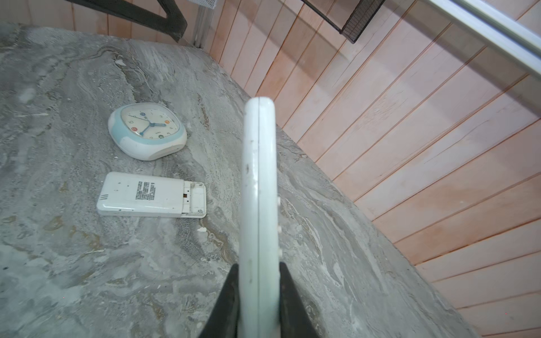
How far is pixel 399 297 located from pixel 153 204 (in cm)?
48.1

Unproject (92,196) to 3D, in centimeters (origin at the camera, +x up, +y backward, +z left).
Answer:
(-3.6, -23.3, 20.2)

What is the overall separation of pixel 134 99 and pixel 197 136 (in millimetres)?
131

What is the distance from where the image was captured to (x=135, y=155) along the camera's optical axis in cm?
27.7

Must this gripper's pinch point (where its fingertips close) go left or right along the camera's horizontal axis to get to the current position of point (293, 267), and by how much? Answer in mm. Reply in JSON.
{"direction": "right", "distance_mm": 60}

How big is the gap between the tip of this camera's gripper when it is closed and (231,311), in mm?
34

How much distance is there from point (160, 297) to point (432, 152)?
551 millimetres

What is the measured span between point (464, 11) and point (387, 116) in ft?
0.611

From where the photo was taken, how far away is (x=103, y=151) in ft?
0.895

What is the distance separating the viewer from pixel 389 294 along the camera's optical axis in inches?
14.49

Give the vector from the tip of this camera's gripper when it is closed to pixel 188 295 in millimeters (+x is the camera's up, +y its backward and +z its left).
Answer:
(-90, -123, 78)

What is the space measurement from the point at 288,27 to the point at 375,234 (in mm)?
551

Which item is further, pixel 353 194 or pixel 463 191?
pixel 353 194

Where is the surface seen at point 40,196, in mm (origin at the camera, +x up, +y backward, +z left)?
(-33, -209, 240)

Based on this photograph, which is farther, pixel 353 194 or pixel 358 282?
pixel 353 194

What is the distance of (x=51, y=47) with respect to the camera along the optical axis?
0.343 m

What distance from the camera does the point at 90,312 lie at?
175mm

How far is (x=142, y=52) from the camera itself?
0.469 metres

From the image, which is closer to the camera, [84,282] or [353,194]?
[84,282]

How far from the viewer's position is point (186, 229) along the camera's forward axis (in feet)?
0.859

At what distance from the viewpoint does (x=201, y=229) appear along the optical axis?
0.892ft

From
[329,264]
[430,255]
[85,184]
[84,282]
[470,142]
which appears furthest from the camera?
[430,255]

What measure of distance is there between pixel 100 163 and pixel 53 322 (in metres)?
0.168

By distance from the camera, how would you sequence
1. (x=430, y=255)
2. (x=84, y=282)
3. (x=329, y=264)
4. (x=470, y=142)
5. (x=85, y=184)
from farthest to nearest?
(x=430, y=255)
(x=470, y=142)
(x=329, y=264)
(x=85, y=184)
(x=84, y=282)

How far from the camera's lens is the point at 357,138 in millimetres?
487

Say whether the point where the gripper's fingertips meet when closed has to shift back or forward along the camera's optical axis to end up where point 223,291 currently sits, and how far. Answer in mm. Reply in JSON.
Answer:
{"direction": "back", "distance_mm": 24}

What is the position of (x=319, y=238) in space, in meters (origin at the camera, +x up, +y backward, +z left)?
(-0.134, -0.369, -0.122)
